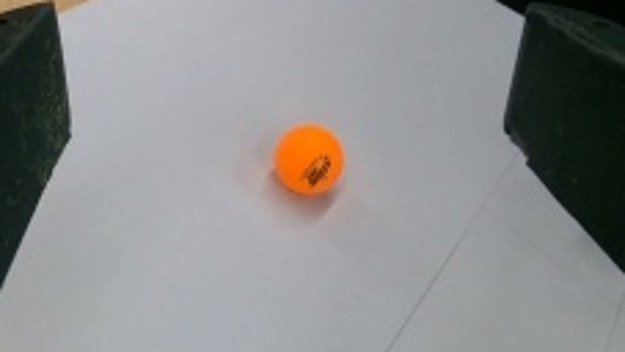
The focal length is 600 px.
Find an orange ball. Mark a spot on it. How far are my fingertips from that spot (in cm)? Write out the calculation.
Where the fingertips would meet: pixel (276, 65), depth ≈ 10.8 cm
Orange ball: pixel (309, 152), depth ≈ 33.1 cm
Ahead = object depth − fingertip depth = 33.1 − 10.8 = 22.3 cm
Right of the fingertips ≈ 2.8 cm
Down from the fingertips ≈ 3.9 cm
Distance = √(ahead² + right² + down²) = √(22.3² + 2.8² + 3.9²) = 22.8 cm
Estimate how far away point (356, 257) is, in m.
0.33
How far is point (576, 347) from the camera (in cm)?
32.2
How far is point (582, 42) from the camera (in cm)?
8.9
